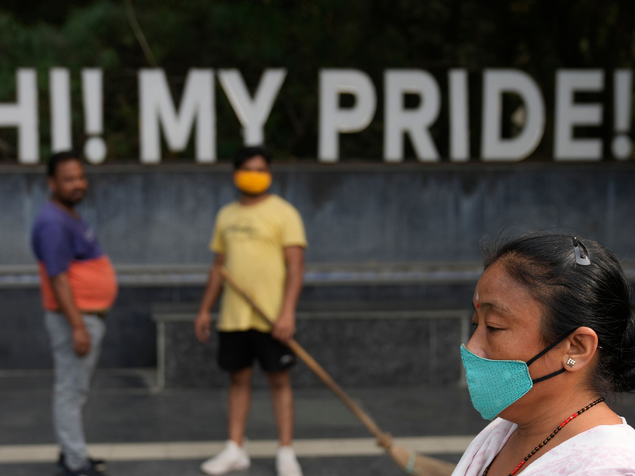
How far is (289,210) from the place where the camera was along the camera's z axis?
584cm

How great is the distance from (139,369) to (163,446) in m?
2.47

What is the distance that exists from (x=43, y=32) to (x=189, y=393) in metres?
5.64

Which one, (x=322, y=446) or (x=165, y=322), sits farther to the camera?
(x=165, y=322)

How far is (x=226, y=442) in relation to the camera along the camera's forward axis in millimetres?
6505

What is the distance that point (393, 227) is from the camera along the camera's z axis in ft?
31.4

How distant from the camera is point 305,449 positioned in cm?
641

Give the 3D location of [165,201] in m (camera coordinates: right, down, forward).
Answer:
(-1.44, -0.35, 9.28)

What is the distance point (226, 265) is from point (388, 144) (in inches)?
161

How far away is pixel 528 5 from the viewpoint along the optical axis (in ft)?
45.8

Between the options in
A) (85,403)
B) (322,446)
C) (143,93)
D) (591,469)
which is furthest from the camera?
(143,93)

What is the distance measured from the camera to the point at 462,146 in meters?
9.78

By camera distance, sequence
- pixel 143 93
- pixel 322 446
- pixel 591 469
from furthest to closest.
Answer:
1. pixel 143 93
2. pixel 322 446
3. pixel 591 469

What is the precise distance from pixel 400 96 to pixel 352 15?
278 cm

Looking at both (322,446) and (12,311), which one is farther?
(12,311)

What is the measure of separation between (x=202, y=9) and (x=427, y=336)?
5682 mm

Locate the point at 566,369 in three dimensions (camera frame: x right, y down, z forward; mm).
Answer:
(427, 226, 1681)

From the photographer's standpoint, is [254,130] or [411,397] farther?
[254,130]

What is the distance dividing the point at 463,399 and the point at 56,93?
15.7 ft

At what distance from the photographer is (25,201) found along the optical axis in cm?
913

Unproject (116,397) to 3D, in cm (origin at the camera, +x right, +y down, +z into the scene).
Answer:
(-163, 129, 786)

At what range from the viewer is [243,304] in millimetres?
5775

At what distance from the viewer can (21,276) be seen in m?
8.75
